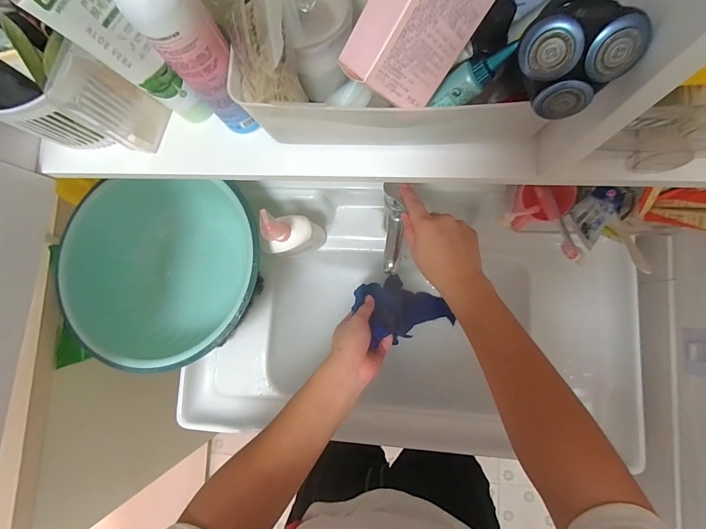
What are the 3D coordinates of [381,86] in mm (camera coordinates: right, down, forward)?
(18, -111, 212)

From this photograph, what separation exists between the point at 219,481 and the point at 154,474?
78.2 centimetres

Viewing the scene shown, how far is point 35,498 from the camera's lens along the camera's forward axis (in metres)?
0.68

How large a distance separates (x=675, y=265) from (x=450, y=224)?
408 millimetres

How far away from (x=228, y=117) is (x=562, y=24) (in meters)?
0.25

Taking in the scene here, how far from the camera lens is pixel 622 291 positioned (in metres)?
0.57

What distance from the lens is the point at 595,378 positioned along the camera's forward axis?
1.947 feet

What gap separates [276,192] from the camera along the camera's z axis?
2.078 ft

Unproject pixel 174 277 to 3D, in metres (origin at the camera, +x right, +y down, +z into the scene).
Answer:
(-0.347, 0.025, 0.659)

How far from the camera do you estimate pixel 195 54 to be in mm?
231

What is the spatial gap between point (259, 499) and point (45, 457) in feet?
2.11

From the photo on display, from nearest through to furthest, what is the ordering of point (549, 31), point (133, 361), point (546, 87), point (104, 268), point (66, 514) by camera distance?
1. point (549, 31)
2. point (546, 87)
3. point (133, 361)
4. point (104, 268)
5. point (66, 514)

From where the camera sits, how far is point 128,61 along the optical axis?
0.26 meters

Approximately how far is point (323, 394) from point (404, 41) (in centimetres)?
36.6

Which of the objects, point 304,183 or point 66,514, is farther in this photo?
point 66,514

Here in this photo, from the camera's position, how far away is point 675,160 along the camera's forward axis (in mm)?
263

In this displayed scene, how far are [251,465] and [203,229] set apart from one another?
0.45 m

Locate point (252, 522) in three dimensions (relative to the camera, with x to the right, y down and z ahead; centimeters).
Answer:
(-10.4, 26.8, 35.2)

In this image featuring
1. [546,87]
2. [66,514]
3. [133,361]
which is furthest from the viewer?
[66,514]

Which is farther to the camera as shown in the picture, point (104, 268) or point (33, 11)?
point (104, 268)

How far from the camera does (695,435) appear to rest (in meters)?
0.48

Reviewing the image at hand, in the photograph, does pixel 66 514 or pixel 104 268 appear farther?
pixel 66 514

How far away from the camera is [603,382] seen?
0.58 m
